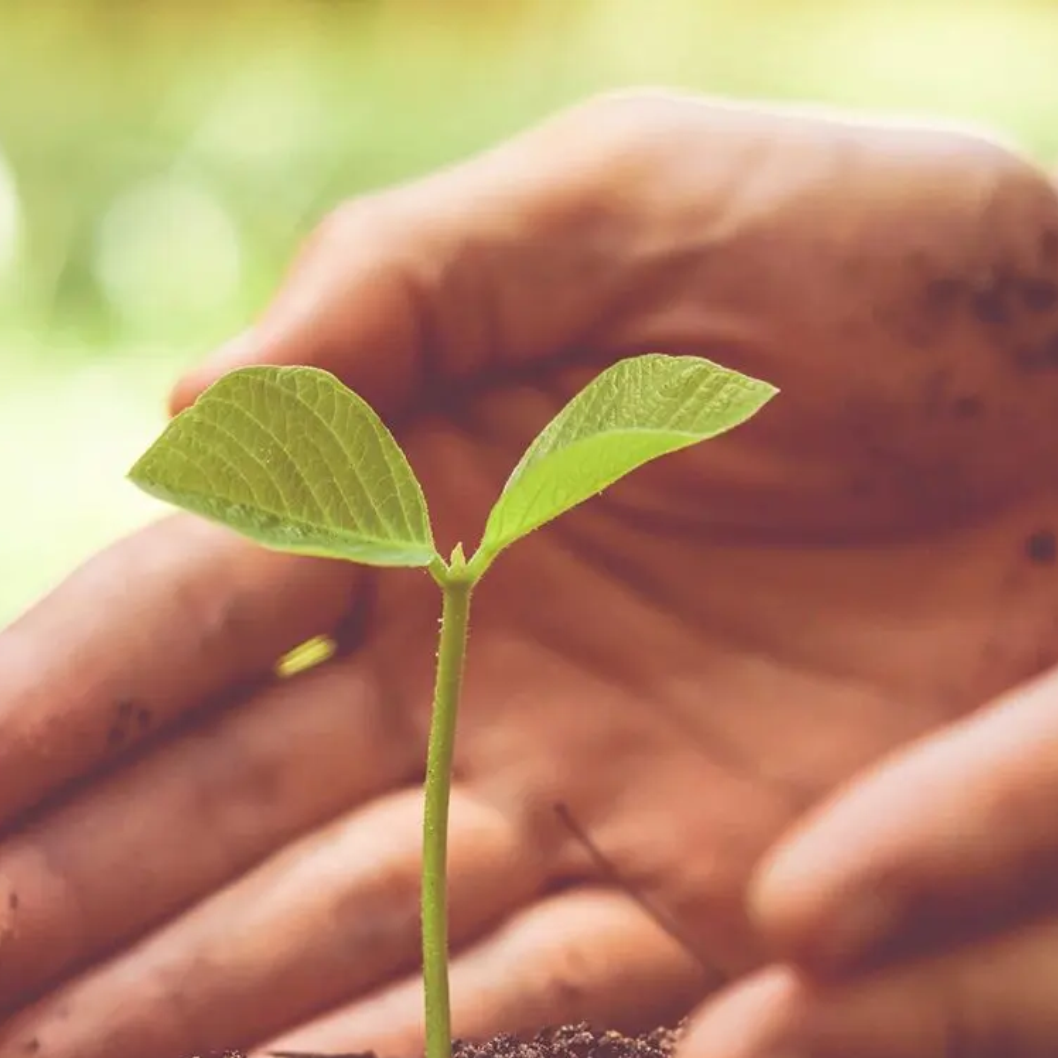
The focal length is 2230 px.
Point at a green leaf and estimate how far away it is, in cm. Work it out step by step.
Location: (293, 468)
Edges: (169, 426), (426, 516)
Span in pixels = sqrt((426 - 169)^2 + (516 - 426)^2) = 272 px
Real span ≈ 3.0 cm
Depth = focal length * real span / span in pixels = 2230 * 3.0 / 272 = 24.6 cm
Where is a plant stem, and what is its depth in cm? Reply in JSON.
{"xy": [439, 805], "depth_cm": 25.8}
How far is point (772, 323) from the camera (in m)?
0.34
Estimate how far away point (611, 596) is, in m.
0.37
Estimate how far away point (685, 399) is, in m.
0.25
